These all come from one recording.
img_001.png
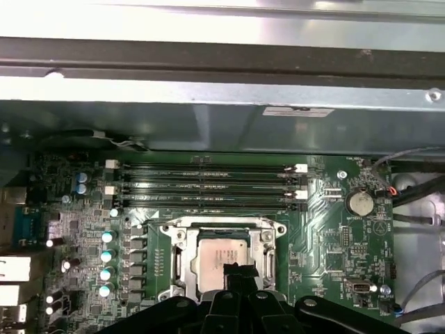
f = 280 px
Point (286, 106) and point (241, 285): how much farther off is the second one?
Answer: 4.5 centimetres.
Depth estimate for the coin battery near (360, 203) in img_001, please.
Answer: 22.4 centimetres.
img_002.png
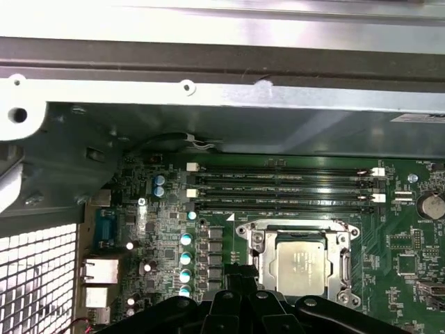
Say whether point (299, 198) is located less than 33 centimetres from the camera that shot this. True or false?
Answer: True.
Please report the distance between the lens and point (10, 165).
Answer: 9.2 centimetres.
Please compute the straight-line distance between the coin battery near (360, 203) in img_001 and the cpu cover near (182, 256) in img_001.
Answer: 15.1 centimetres.
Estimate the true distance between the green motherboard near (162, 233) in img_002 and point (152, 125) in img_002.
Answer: 10.1 centimetres.
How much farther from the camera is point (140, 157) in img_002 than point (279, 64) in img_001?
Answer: 14.6 centimetres.
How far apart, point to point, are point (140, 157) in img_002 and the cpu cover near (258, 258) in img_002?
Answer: 12.5 centimetres.
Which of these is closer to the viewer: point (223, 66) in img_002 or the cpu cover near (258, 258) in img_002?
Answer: Point (223, 66) in img_002.
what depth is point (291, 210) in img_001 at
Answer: 22.8 centimetres.
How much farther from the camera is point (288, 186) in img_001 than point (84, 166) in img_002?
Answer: 8.6 centimetres.
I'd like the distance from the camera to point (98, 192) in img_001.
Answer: 22.4 centimetres.
